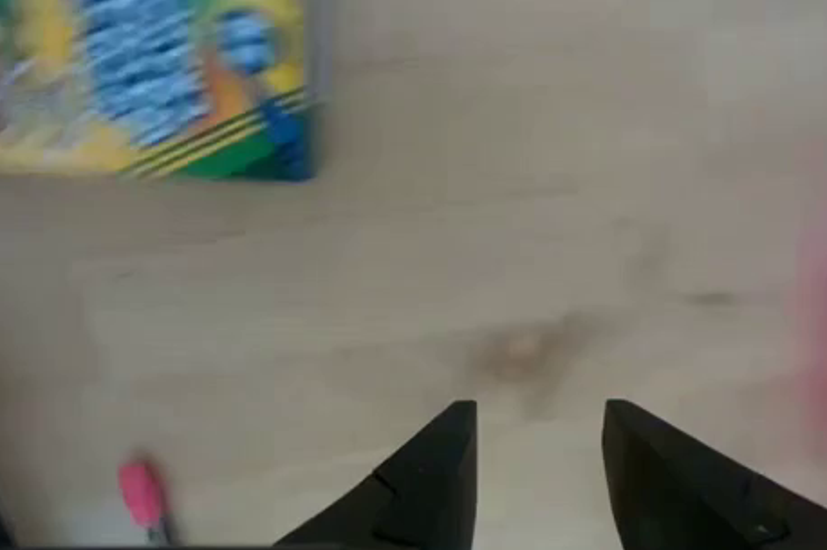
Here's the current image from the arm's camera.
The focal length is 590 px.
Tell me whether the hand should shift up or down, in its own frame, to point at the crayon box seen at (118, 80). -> Up.
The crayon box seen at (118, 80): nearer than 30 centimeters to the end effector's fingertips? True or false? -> True.
